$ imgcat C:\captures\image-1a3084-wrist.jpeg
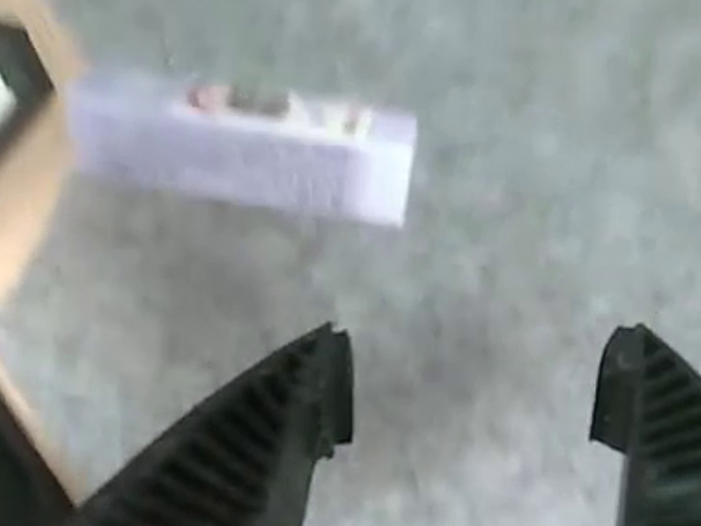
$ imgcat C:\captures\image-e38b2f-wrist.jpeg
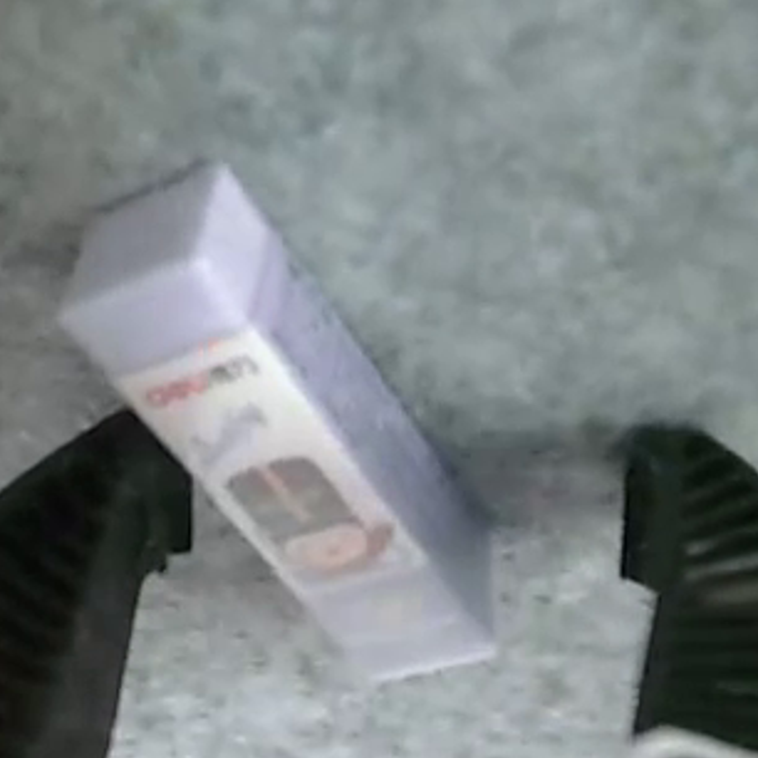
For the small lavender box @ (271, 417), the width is 0.9 in.
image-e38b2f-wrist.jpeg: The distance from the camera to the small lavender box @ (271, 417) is 4.4 in.
